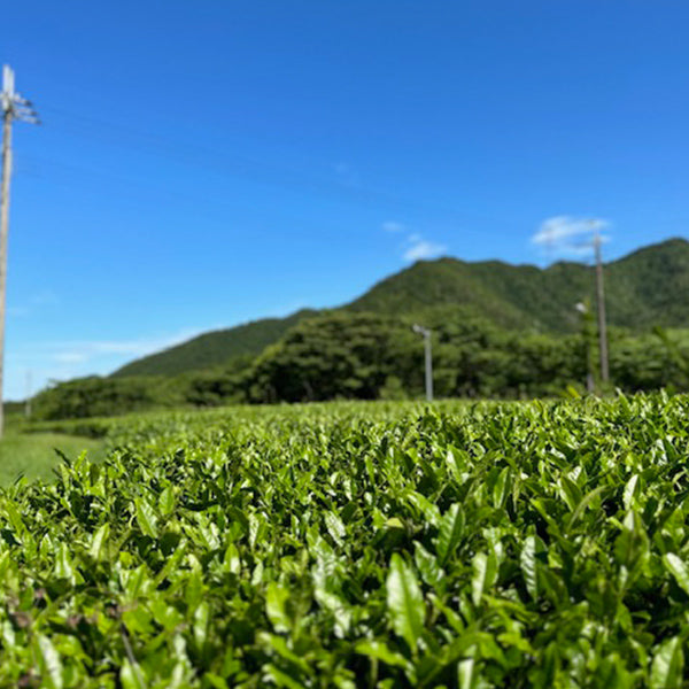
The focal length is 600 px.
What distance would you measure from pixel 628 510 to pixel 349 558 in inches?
29.7

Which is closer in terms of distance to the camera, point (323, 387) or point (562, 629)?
point (562, 629)

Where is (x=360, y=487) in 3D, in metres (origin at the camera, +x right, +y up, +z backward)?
(0.06, -0.57, -2.39)

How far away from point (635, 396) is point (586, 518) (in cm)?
321

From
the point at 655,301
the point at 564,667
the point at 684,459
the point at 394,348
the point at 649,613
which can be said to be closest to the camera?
the point at 564,667

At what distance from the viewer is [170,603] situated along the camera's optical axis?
4.59 feet

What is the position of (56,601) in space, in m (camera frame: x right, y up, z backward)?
(-0.66, -0.59, -1.38)

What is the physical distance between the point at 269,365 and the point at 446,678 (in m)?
53.5

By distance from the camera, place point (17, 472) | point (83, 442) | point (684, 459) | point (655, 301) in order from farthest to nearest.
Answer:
point (655, 301) → point (83, 442) → point (17, 472) → point (684, 459)

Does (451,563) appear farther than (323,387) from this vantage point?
No

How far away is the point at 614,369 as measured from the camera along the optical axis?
36062 mm

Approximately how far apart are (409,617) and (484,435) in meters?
1.95

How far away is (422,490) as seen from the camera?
204cm

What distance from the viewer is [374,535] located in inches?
68.1

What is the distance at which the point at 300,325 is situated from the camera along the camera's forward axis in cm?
5359

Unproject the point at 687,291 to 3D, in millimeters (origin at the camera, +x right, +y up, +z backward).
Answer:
(38900, 6060, -68562)

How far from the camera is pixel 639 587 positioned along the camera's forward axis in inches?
57.5

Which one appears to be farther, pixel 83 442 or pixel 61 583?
pixel 83 442

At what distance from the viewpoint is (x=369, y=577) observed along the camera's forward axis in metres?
1.53

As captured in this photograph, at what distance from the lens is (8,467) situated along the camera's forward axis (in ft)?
46.5

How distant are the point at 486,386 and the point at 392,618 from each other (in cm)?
4525

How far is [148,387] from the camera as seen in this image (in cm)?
5666

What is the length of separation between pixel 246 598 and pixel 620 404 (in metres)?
3.28
